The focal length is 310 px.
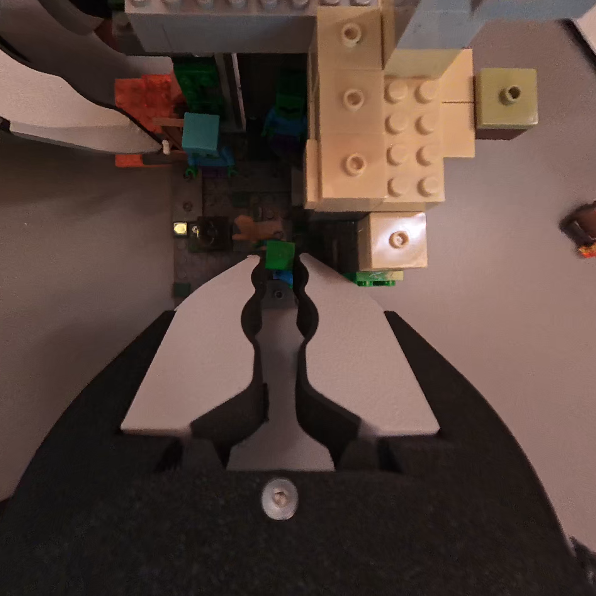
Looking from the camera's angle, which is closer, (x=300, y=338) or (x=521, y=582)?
(x=521, y=582)

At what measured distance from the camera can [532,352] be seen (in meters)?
0.187

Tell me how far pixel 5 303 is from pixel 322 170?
0.616ft

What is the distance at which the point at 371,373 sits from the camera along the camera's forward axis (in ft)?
0.255

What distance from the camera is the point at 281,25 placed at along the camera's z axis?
0.082m

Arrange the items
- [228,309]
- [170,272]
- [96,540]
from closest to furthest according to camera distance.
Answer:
[96,540], [228,309], [170,272]

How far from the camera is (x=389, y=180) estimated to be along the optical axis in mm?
86

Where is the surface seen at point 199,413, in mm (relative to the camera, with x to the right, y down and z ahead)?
(-21, 24, 67)

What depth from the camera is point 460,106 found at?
0.091m

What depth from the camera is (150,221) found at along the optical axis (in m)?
0.166

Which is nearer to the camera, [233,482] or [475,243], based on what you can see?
[233,482]

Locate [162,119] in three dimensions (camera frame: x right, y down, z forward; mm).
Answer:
(-61, -81, 132)

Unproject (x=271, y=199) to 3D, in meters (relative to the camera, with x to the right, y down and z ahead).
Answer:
(-0.015, -0.055, 0.166)

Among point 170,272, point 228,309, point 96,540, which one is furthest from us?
point 170,272

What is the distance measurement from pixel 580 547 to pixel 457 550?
220mm

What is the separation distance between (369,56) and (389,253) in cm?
5.4

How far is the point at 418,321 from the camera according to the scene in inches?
7.14

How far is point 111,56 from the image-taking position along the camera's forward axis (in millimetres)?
161

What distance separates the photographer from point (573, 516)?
192mm

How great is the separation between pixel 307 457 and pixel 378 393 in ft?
0.410

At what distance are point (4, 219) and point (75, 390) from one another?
0.101 meters

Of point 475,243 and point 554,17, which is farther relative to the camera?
point 475,243

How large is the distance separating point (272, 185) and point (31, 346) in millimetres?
157
